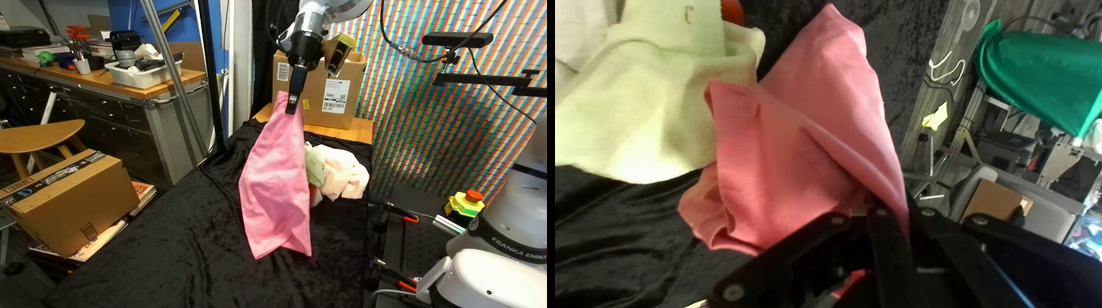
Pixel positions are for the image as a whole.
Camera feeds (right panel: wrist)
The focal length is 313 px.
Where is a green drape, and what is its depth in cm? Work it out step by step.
Position in the image: (1046, 77)
Endpoints: (1032, 114), (1049, 35)
Apparent size = √((1049 - 1032)² + (114 - 35)²) = 81 px
Physical size ≈ 62.6 cm
Depth = focal length · physical size / apparent size = 313 · 62.6 / 81 = 241.9 cm
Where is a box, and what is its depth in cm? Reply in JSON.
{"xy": [995, 202], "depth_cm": 191.6}
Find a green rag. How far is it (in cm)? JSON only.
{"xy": [653, 98], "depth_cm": 24.1}
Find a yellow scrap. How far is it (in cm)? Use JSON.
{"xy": [936, 118], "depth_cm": 269.1}
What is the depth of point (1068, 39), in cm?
231.2
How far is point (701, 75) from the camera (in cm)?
25.1
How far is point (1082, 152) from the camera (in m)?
2.72
